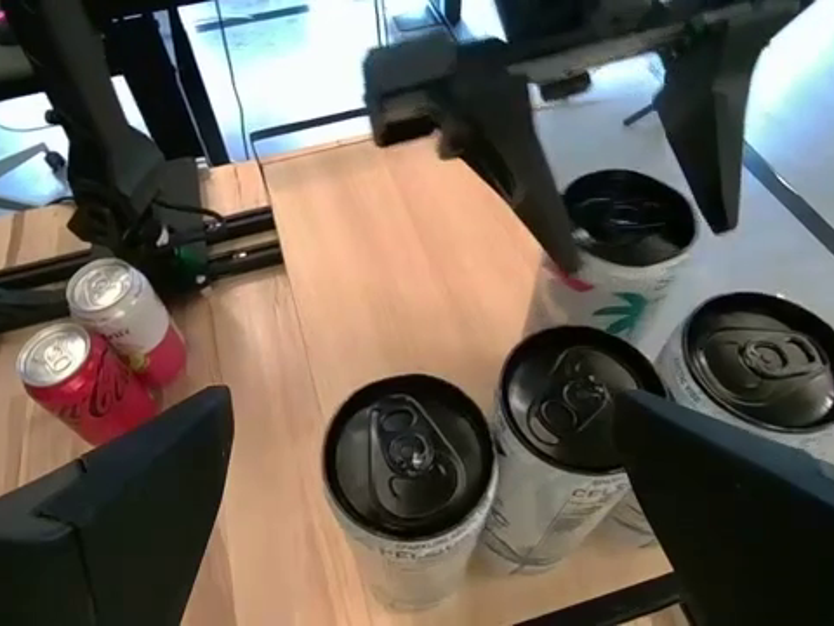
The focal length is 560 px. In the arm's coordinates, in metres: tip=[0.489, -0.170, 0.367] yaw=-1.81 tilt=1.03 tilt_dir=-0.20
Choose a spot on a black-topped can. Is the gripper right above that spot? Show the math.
Black-topped can: at (410, 472)
Where the gripper would land: (435, 525)
Offset right in the image ≈ -0.007 m
Offset up in the image ≈ 0.015 m
Image right, in the arm's axes = (cos(yaw), sin(yaw)) = (cos(-1.81), sin(-1.81)) = (-0.237, -0.972)
Image up, in the arm's axes = (-sin(yaw), cos(yaw)) = (0.972, -0.237)
Move = offset right × image right + offset up × image up = -0.007 × (-0.237, -0.972) + 0.015 × (0.972, -0.237) = (0.016, 0.003) m
New position = tip + move = (0.489, -0.170) + (0.016, 0.003) = (0.505, -0.167) m
Length of the move = √(0.016² + 0.003²) = 0.016 m
Lined up (within 0.02 m)? 0.016 < 0.02, so yes
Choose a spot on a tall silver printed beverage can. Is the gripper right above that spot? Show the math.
Tall silver printed beverage can: at (572, 366)
Where the gripper would land: (435, 525)
Offset right in the image ≈ 0.049 m
Offset up in the image ≈ 0.050 m
Image right, in the arm's axes = (cos(yaw), sin(yaw)) = (cos(-1.81), sin(-1.81)) = (-0.237, -0.972)
Image up, in the arm's axes = (-sin(yaw), cos(yaw)) = (0.972, -0.237)
Move = offset right × image right + offset up × image up = 0.049 × (-0.237, -0.972) + 0.050 × (0.972, -0.237) = (0.037, -0.059) m
New position = tip + move = (0.489, -0.170) + (0.037, -0.059) = (0.526, -0.229) m
Length of the move = √(0.037² + (-0.059)²) = 0.070 m
Lined up (within 0.02 m)? 0.070 ≥ 0.02, so no
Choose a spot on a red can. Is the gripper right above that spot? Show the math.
Red can: at (82, 383)
Where the gripper would land: (435, 525)
Offset right in the image ≈ -0.254 m
Offset up in the image ≈ 0.164 m
Image right, in the arm's axes = (cos(yaw), sin(yaw)) = (cos(-1.81), sin(-1.81)) = (-0.237, -0.972)
Image up, in the arm's axes = (-sin(yaw), cos(yaw)) = (0.972, -0.237)
Move = offset right × image right + offset up × image up = -0.254 × (-0.237, -0.972) + 0.164 × (0.972, -0.237) = (0.220, 0.208) m
New position = tip + move = (0.489, -0.170) + (0.220, 0.208) = (0.709, 0.038) m
Length of the move = √(0.220² + 0.208²) = 0.303 m
Lined up (within 0.02 m)? 0.303 ≥ 0.02, so no
